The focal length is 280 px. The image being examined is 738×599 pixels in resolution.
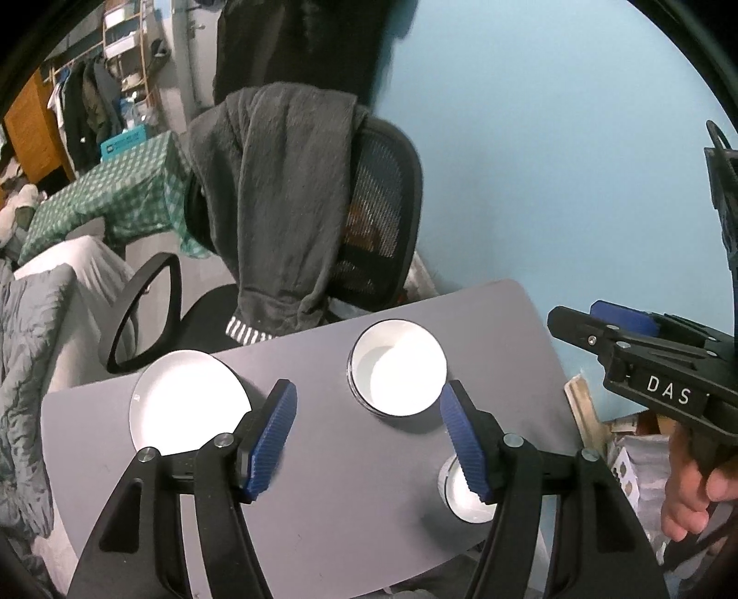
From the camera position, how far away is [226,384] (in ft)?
0.972

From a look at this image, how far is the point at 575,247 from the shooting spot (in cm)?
34.6

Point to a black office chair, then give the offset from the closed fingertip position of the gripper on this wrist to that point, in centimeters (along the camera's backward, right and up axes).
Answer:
[369, 207], offset (-28.1, 0.4, 19.2)

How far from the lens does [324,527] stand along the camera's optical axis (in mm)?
265

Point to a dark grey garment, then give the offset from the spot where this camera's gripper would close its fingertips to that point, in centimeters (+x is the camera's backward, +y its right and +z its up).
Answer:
(276, 194), offset (-27.5, -14.3, 21.9)

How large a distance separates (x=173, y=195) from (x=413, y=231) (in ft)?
4.052

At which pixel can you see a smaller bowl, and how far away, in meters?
(461, 496), 0.292 meters

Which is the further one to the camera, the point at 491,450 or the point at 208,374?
the point at 208,374

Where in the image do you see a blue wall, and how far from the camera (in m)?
(553, 138), 0.306 m

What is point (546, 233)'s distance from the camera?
0.396 meters

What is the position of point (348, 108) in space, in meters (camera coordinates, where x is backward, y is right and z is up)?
(-0.312, -0.025, 0.275)

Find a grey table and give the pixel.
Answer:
[322,460]

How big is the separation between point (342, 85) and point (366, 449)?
94.9 cm

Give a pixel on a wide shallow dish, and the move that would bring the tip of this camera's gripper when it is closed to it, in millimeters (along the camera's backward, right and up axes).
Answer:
[184,396], offset (-161, -231, -74)

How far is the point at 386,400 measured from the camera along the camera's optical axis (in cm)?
34.5

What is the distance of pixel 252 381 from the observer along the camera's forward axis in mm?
332

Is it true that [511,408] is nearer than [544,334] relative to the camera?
Yes

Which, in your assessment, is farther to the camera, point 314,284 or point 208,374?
point 314,284

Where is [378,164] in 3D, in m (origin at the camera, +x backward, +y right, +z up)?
(-0.361, 0.016, 0.206)

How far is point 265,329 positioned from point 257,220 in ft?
0.781

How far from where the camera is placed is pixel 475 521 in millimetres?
242

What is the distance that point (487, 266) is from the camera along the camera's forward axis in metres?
0.567

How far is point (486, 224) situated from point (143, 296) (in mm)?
1384
